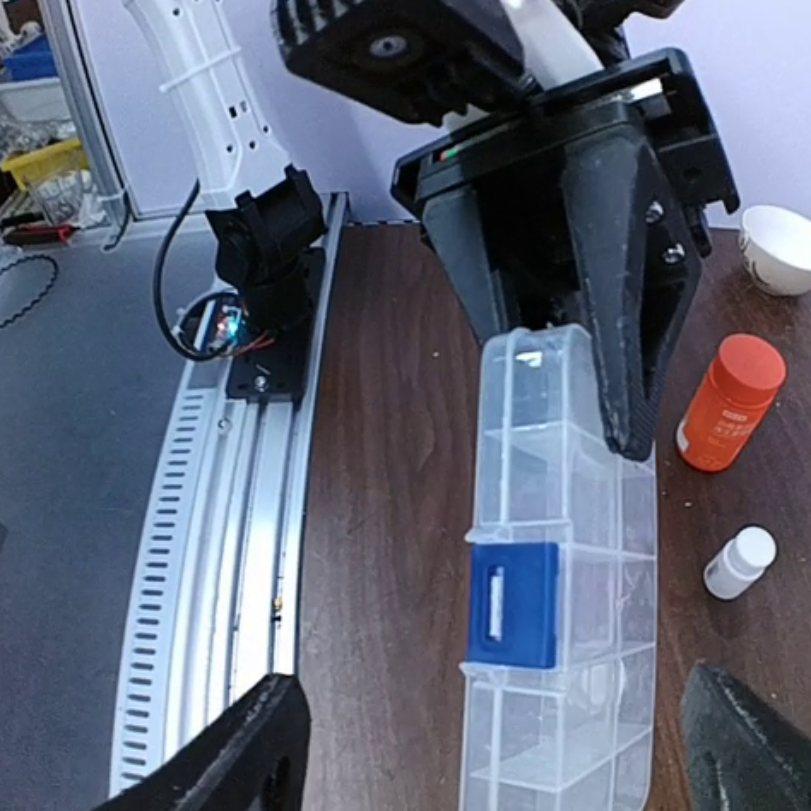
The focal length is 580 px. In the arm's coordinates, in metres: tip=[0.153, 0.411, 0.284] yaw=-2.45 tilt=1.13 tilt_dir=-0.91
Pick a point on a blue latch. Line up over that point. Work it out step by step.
Blue latch: pixel (514, 575)
Going straight down, the gripper lands at: (490, 715)
Offset right in the image ≈ 0.004 m
Offset up in the image ≈ 0.025 m
Image right, in the arm's axes = (cos(yaw), sin(yaw)) = (cos(-2.45), sin(-2.45)) = (-0.770, -0.638)
Image up, in the arm's axes = (-sin(yaw), cos(yaw)) = (0.638, -0.770)
Move = offset right · image right + offset up · image up = 0.004 · (-0.770, -0.638) + 0.025 · (0.638, -0.770) = (0.013, -0.022) m
New position = tip + move = (0.153, 0.411) + (0.013, -0.022) = (0.166, 0.389) m
Distance to move = √(0.013² + (-0.022)²) = 0.026 m
Lined up already (within 0.02 m)? 0.026 ≥ 0.02, so no
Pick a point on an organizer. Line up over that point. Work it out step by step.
Organizer: pixel (558, 669)
Going straight down, the gripper lands at: (490, 715)
Offset right in the image ≈ 0.012 m
Offset up in the image ≈ 0.007 m
Image right, in the arm's axes = (cos(yaw), sin(yaw)) = (cos(-2.45), sin(-2.45)) = (-0.770, -0.638)
Image up, in the arm's axes = (-sin(yaw), cos(yaw)) = (0.638, -0.770)
Move = offset right · image right + offset up · image up = 0.012 · (-0.770, -0.638) + 0.007 · (0.638, -0.770) = (-0.005, -0.013) m
New position = tip + move = (0.153, 0.411) + (-0.005, -0.013) = (0.148, 0.398) m
Distance to move = √((-0.005)² + (-0.013)²) = 0.014 m
Lined up already (within 0.02 m)? 0.014 < 0.02, so yes
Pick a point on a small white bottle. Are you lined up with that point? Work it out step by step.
Small white bottle: pixel (748, 553)
Going straight down, the gripper lands at: (490, 715)
Offset right in the image ≈ 0.179 m
Offset up in the image ≈ 0.124 m
Image right, in the arm's axes = (cos(yaw), sin(yaw)) = (cos(-2.45), sin(-2.45)) = (-0.770, -0.638)
Image up, in the arm's axes = (-sin(yaw), cos(yaw)) = (0.638, -0.770)
Move = offset right · image right + offset up · image up = 0.179 · (-0.770, -0.638) + 0.124 · (0.638, -0.770) = (-0.059, -0.210) m
New position = tip + move = (0.153, 0.411) + (-0.059, -0.210) = (0.094, 0.201) m
Distance to move = √((-0.059)² + (-0.210)²) = 0.218 m
Lined up (within 0.02 m)? 0.218 ≥ 0.02, so no
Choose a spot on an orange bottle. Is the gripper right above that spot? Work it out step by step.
Orange bottle: pixel (745, 375)
Going straight down, the gripper lands at: (490, 715)
Offset right in the image ≈ 0.184 m
Offset up in the image ≈ 0.230 m
Image right, in the arm's axes = (cos(yaw), sin(yaw)) = (cos(-2.45), sin(-2.45)) = (-0.770, -0.638)
Image up, in the arm's axes = (-sin(yaw), cos(yaw)) = (0.638, -0.770)
Move = offset right · image right + offset up · image up = 0.184 · (-0.770, -0.638) + 0.230 · (0.638, -0.770) = (0.005, -0.294) m
New position = tip + move = (0.153, 0.411) + (0.005, -0.294) = (0.158, 0.117) m
Distance to move = √(0.005² + (-0.294)²) = 0.294 m
Lined up (within 0.02 m)? 0.294 ≥ 0.02, so no
